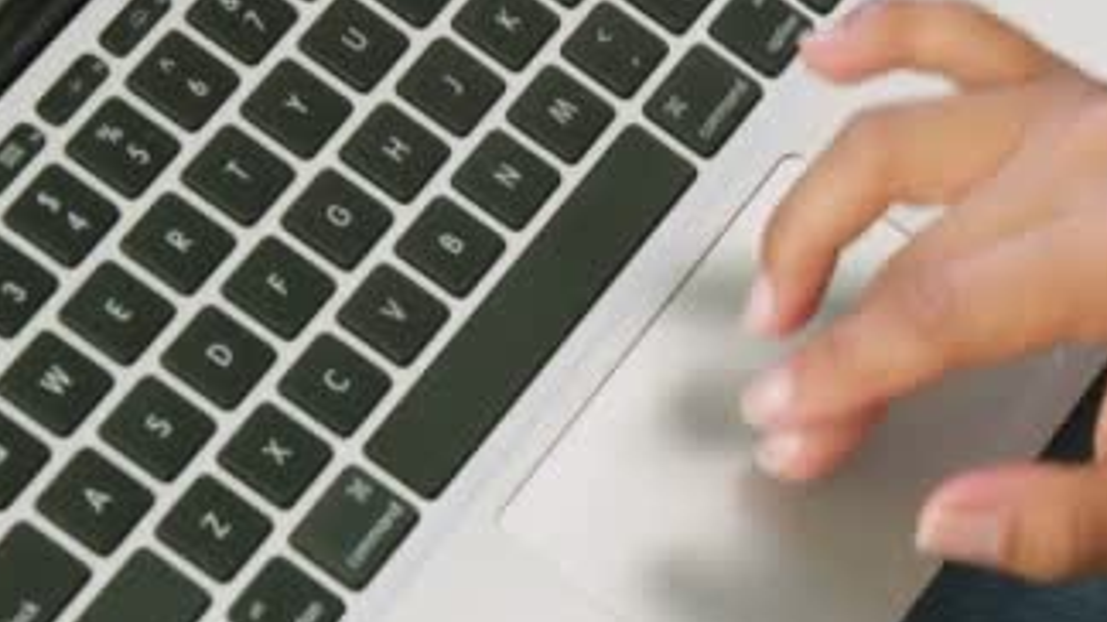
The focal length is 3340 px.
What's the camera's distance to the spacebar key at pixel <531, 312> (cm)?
68.7

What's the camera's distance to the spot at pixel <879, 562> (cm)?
69.0

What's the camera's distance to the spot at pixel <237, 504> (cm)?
66.1

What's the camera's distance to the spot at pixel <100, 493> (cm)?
65.5

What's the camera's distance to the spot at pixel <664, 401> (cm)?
68.9

